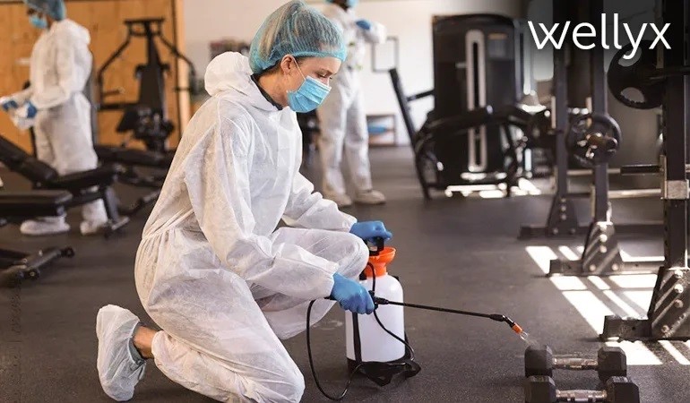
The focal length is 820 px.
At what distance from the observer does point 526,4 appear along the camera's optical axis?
37.8 feet

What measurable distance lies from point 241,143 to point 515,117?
14.9 feet

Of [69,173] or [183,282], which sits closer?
[183,282]

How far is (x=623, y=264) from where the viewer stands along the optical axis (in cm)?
381

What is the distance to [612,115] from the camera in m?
7.13

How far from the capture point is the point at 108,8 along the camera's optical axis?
11.7 metres

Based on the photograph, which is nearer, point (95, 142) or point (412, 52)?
point (95, 142)

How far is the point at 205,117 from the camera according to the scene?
220cm

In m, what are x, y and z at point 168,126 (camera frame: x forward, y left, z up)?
(8.05, 1.73, 0.74)

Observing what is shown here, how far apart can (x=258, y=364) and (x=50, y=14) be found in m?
3.91

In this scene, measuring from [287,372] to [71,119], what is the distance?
12.2 feet

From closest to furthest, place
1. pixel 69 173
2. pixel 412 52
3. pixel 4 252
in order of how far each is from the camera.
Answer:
pixel 4 252 < pixel 69 173 < pixel 412 52

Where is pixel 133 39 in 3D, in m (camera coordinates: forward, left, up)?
(11.68, 3.01, 2.31)

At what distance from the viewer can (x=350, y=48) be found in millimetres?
5961

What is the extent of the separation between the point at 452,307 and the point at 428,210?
2739 mm

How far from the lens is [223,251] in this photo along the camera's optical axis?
2.08 meters

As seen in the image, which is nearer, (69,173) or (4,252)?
(4,252)

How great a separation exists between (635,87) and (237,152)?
1530mm

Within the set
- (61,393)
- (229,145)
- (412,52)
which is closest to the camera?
(229,145)

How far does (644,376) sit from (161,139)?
614 cm

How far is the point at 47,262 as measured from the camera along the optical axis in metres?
4.40

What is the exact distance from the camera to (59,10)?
17.3 ft

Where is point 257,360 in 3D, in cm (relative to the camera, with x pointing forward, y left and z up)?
(217, 23, -42)
